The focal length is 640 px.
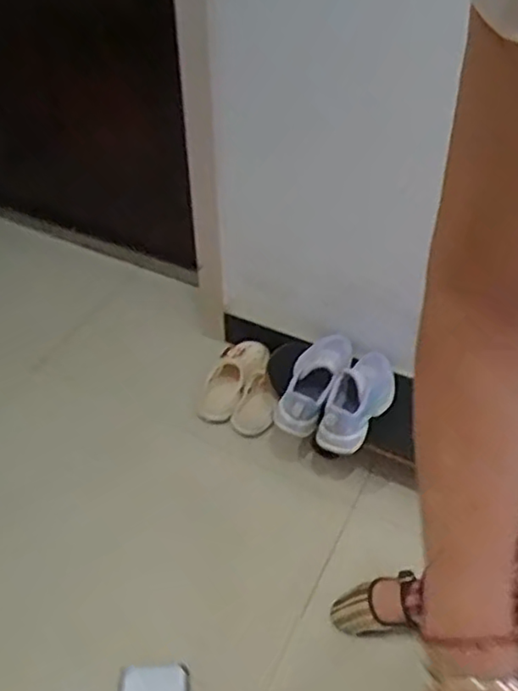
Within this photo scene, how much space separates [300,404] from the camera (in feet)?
3.752

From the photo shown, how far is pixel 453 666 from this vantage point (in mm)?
329

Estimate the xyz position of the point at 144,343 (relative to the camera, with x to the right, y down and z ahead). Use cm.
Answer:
(-31.6, -0.4, 177.2)

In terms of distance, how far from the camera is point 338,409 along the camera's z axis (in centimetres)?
115.3

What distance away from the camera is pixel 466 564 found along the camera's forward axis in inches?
13.38

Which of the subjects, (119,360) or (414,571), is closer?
(414,571)

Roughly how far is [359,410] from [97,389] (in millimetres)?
881

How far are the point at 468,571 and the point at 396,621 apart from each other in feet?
2.520

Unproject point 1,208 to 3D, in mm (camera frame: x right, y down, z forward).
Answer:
(-656, -349, 1650)

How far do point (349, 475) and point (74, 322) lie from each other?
0.811 meters

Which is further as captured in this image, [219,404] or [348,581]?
[219,404]

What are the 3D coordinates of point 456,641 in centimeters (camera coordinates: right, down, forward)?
(10.4, 15.6, 33.2)

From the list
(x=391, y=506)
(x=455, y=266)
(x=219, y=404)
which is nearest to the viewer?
(x=455, y=266)

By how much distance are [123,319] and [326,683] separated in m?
1.032

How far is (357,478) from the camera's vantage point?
4.145 ft

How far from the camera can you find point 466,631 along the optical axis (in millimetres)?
332

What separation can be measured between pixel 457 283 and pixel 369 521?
0.955 m

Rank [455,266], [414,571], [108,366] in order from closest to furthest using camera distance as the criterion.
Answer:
[455,266] → [414,571] → [108,366]

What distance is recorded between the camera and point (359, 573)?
1.146 metres

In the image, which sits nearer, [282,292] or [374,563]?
[374,563]

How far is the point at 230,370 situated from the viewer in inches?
54.66

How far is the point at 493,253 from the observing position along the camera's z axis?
0.317 metres

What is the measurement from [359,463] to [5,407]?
975 mm
